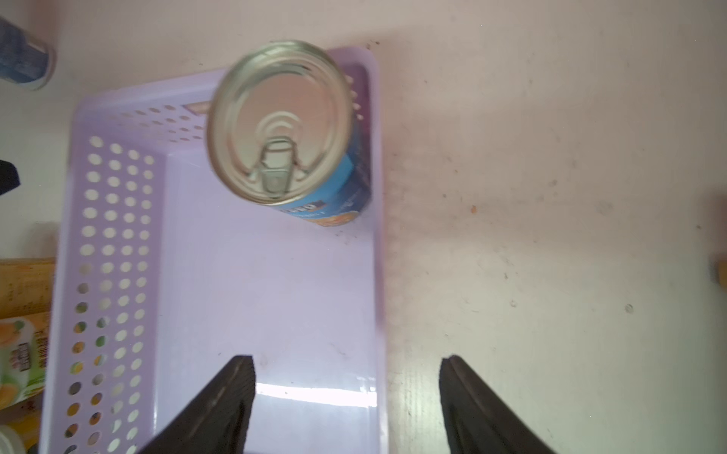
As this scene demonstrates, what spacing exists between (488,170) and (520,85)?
7.5 cm

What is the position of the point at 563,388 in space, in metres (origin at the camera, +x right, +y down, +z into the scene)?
(0.164, 0.116, 0.196)

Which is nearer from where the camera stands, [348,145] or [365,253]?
[348,145]

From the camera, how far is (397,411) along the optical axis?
217 mm

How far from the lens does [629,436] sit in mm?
185

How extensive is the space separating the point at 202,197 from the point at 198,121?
76 millimetres

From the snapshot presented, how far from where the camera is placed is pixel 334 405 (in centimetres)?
22.9

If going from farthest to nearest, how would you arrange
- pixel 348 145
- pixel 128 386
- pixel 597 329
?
1. pixel 128 386
2. pixel 597 329
3. pixel 348 145

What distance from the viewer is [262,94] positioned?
14.5 centimetres

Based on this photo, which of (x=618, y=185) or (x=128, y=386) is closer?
(x=618, y=185)

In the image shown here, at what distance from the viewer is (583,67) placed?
214 millimetres

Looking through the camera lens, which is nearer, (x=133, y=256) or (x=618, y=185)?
(x=618, y=185)

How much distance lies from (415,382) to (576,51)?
11.69 inches

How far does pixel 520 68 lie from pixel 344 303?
0.823 feet

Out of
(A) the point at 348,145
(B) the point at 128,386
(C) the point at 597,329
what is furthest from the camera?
(B) the point at 128,386

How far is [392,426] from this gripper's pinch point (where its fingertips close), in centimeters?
16.7

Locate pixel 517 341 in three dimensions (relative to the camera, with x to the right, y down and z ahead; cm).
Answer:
(13.4, 8.6, 20.5)

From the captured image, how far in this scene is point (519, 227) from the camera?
0.696 feet

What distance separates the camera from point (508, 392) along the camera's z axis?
203 mm

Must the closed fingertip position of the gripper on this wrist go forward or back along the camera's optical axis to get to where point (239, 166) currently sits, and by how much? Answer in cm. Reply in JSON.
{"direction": "forward", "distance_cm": 5.0}

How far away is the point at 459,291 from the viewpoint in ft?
0.71

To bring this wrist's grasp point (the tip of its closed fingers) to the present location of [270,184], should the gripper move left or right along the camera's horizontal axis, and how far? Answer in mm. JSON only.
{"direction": "left", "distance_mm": 45}

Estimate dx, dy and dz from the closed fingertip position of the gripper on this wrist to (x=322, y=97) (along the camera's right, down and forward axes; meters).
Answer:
(-0.016, -0.116, 0.042)

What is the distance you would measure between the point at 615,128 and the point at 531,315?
0.16m

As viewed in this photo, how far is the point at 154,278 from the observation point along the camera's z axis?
0.26 m

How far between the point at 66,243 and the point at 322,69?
238mm

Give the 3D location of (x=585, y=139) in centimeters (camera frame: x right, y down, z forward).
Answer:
(19.3, -6.7, 20.9)
